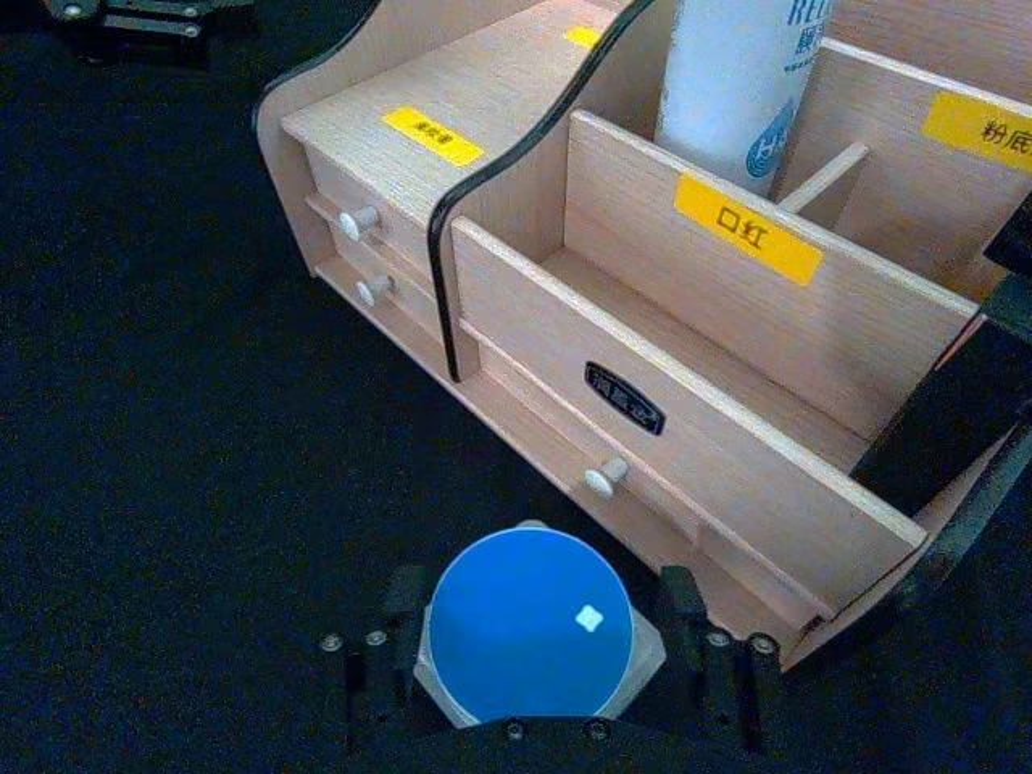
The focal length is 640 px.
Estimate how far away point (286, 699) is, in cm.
20.7
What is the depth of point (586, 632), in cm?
16.2
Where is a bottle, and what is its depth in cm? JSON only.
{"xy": [744, 55], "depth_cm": 18.0}
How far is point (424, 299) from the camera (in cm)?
26.5
